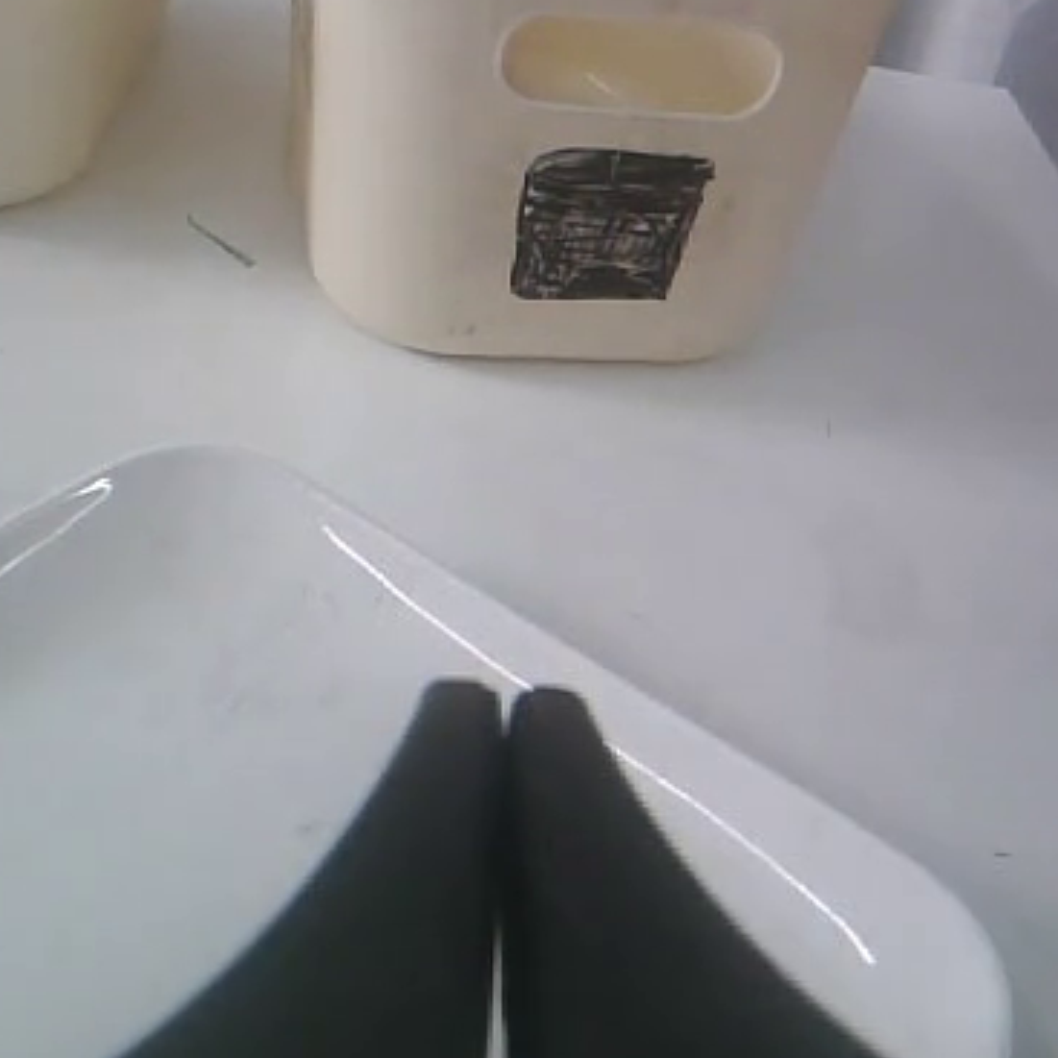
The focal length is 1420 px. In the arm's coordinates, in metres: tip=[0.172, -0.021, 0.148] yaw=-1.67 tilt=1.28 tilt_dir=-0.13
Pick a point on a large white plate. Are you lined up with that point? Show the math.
Large white plate: pixel (162, 779)
Where the gripper would land if lowered straight down: below the image
Error right in the image: about -0.053 m
Error up in the image: about 0.109 m
Image right, in the arm's axes = (cos(yaw), sin(yaw)) = (cos(-1.67), sin(-1.67)) = (-0.099, -0.995)
Image up, in the arm's axes = (-sin(yaw), cos(yaw)) = (0.995, -0.099)
Move = error right * image right + error up * image up = -0.053 * (-0.099, -0.995) + 0.109 * (0.995, -0.099) = (0.114, 0.042) m
New position = tip + move = (0.172, -0.021) + (0.114, 0.042) = (0.286, 0.021) m
Distance to move = sqrt(0.114^2 + 0.042^2) = 0.121 m
Lined up (within 0.02 m)? 0.121 >= 0.02, so no
